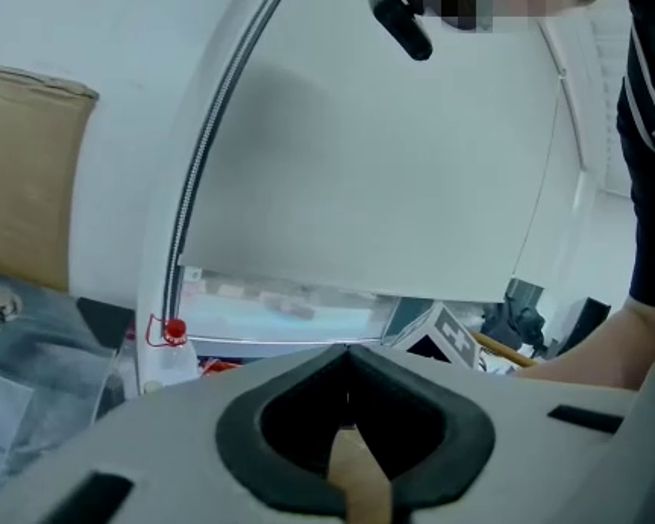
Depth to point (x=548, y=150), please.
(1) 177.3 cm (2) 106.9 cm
(2) 106.9 cm
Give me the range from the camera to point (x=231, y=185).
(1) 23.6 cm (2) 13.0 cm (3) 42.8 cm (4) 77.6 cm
(3) 42.8 cm
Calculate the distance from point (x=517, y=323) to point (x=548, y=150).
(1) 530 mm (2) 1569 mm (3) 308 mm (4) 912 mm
(2) 1569 mm
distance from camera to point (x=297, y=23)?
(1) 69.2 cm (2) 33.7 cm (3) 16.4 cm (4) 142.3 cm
(2) 33.7 cm
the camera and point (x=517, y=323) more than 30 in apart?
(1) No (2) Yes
(2) Yes
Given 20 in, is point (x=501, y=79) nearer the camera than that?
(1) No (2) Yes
(1) No
